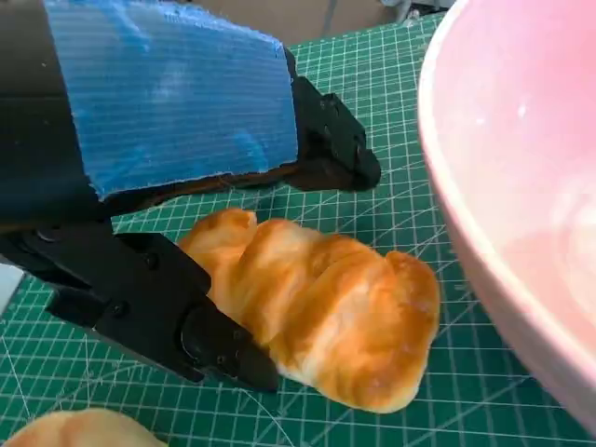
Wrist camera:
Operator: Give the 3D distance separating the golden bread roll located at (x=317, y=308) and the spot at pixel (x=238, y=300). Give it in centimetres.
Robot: 3.0 centimetres.
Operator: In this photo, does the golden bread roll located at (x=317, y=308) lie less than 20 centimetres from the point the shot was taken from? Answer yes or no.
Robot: Yes.
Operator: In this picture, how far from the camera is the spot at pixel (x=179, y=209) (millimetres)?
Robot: 229 millimetres.
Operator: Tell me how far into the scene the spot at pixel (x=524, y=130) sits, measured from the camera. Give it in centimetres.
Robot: 14.4 centimetres.
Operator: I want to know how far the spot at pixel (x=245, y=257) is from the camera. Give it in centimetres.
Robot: 13.8 centimetres.
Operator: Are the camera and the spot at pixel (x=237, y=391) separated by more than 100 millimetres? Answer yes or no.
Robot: Yes.
